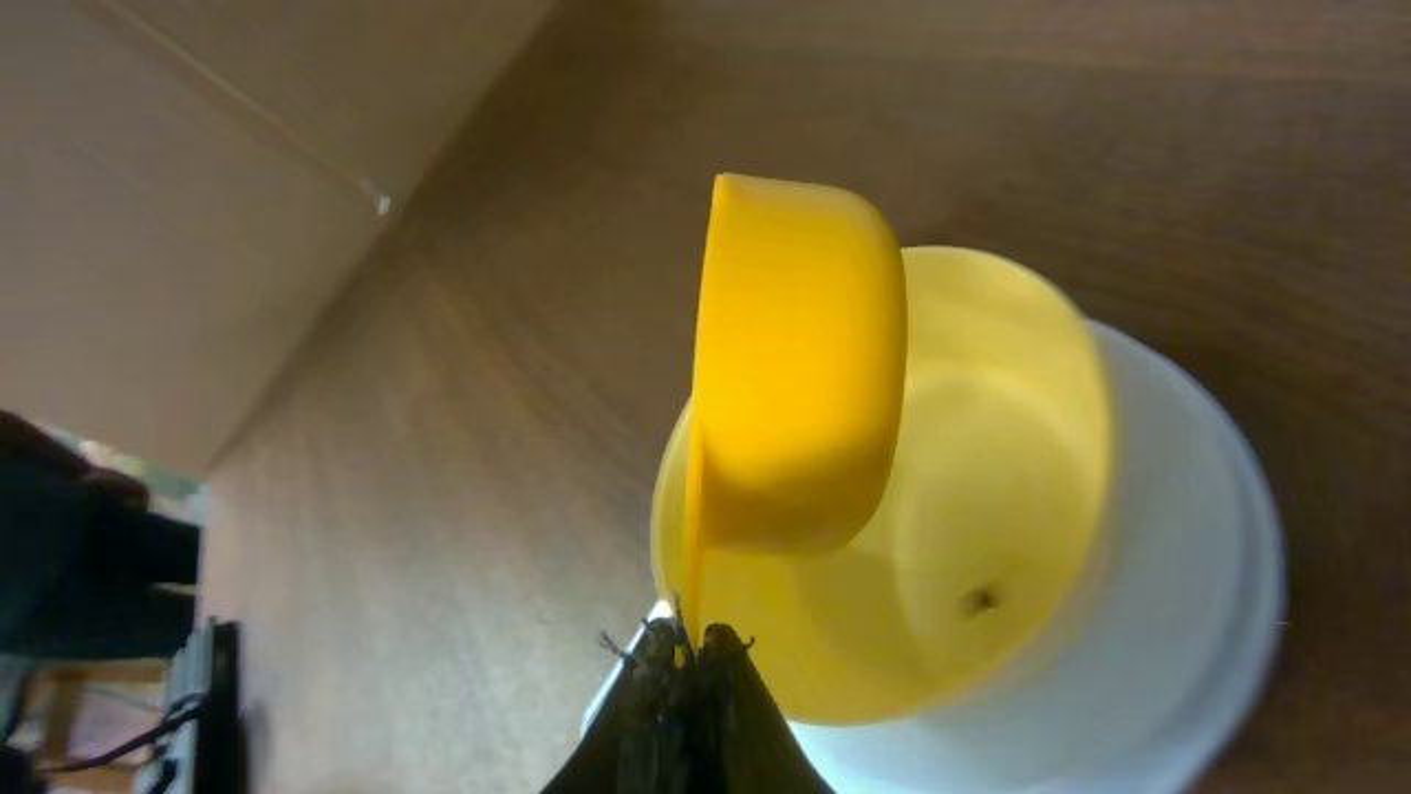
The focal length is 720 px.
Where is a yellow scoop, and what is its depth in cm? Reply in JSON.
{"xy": [801, 327], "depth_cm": 10.7}
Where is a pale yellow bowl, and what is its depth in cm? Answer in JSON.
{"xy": [894, 618], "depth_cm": 18.8}
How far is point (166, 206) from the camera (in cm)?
73.6
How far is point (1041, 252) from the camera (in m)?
0.26
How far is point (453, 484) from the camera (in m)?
0.46
